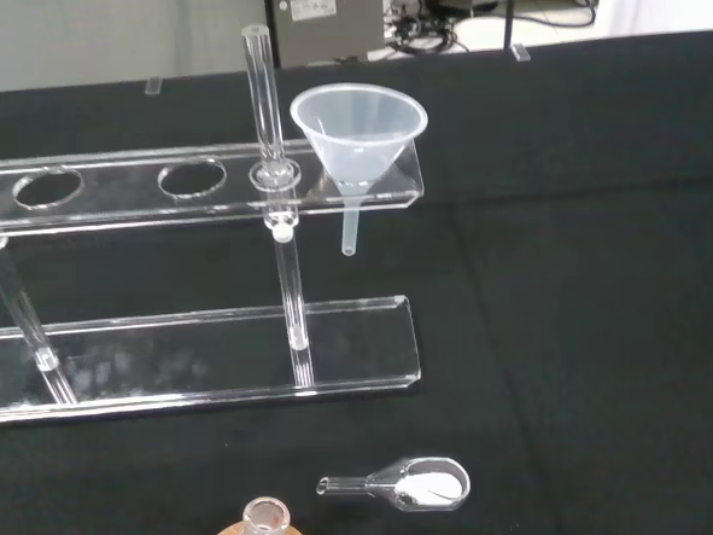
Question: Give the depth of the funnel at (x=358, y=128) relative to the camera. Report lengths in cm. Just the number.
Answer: 51.5

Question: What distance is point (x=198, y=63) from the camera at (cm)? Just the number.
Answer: 123.1

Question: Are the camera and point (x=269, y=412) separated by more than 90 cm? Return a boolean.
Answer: false

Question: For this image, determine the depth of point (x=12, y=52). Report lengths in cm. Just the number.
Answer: 111.3

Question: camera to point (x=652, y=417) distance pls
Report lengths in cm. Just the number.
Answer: 56.6

